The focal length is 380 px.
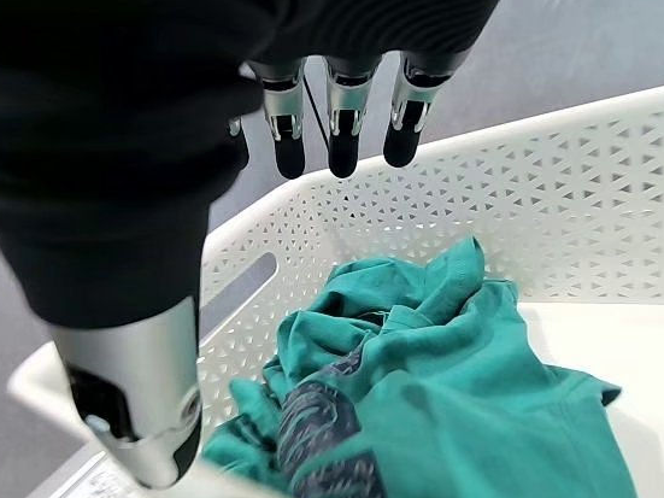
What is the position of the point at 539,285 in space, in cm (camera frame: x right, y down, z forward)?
(16.1, 2.8, 30.7)

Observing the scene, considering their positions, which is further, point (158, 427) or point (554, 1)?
point (554, 1)

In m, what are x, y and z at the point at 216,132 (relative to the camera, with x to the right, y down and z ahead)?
(-0.019, -0.019, 0.063)

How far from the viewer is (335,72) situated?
0.431 ft

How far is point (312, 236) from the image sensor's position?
0.353m

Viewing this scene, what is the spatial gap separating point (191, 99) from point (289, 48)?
0.130 ft

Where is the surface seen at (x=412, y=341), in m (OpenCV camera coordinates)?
(0.048, 0.056, 0.231)

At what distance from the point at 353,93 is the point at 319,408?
14.0 cm

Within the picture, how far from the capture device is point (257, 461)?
0.203 meters

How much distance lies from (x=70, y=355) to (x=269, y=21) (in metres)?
0.069

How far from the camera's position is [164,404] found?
0.076m

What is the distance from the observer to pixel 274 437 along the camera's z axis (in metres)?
0.220

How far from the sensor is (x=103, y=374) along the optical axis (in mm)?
69

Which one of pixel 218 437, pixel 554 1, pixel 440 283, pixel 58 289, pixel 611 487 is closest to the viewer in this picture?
pixel 58 289

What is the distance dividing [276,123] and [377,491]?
0.482 ft

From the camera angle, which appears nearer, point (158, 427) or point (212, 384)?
point (158, 427)

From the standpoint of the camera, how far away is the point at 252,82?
66 mm

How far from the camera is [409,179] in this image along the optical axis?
30.7cm

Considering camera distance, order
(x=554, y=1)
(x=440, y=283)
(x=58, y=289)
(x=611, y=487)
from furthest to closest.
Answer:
(x=554, y=1) → (x=440, y=283) → (x=611, y=487) → (x=58, y=289)

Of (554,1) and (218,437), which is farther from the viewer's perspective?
(554,1)

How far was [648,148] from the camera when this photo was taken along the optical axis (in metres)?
0.233

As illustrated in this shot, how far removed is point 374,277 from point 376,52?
0.766ft

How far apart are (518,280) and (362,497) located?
0.226 metres
